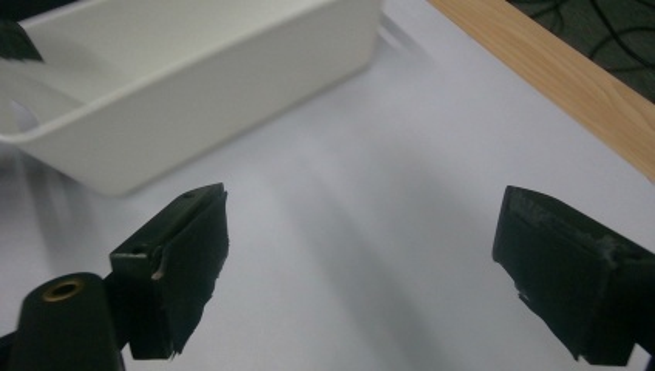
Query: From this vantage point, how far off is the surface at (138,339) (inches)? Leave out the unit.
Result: 2.6
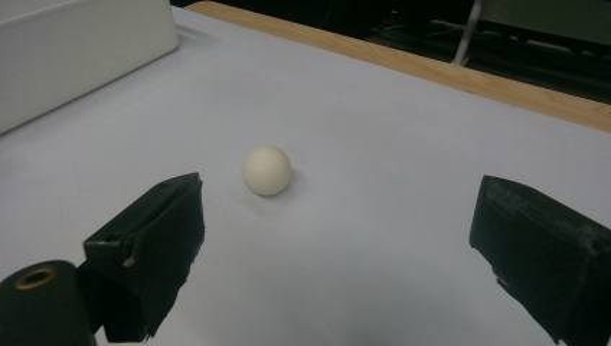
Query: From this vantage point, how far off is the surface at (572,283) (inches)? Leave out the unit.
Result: 2.4
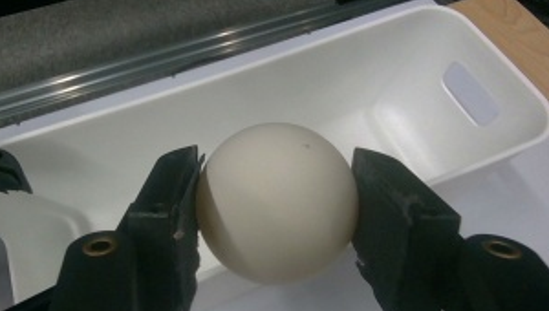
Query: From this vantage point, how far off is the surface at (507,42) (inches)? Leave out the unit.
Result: 15.5
